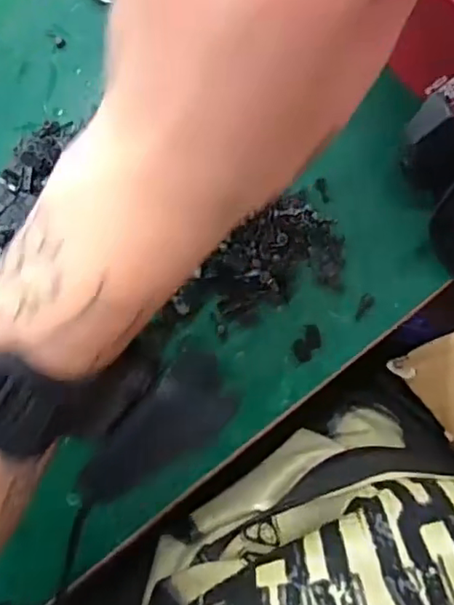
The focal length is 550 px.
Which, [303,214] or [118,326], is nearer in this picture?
[118,326]

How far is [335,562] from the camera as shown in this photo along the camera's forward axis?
23.6 centimetres

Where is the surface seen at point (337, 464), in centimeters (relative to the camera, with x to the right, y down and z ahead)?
(7.2, 10.2, 38.9)

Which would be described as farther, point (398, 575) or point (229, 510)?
point (229, 510)

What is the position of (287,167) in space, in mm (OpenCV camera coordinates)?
(16, -36, 142)

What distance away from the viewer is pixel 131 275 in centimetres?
15.7

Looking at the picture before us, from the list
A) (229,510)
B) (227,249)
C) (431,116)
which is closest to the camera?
(431,116)

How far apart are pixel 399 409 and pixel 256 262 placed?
6.86 inches

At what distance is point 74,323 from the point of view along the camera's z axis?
0.162 metres

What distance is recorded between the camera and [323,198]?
328 millimetres

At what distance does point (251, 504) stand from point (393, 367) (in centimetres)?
13.1

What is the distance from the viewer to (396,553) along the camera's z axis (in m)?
0.236

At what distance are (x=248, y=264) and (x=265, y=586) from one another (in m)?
0.154

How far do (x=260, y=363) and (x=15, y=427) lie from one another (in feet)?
0.584

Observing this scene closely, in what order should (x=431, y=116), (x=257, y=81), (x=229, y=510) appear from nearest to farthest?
(x=257, y=81) < (x=431, y=116) < (x=229, y=510)

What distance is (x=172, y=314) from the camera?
32.4 centimetres

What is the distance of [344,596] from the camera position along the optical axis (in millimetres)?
228

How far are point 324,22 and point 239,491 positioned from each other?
33.3 cm

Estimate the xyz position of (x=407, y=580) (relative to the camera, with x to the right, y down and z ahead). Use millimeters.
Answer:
(66, 100, 229)

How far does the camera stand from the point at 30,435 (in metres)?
0.175

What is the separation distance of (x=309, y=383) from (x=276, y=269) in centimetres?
7.1

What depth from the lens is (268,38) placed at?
4.02 inches

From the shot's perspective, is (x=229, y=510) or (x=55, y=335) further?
(x=229, y=510)
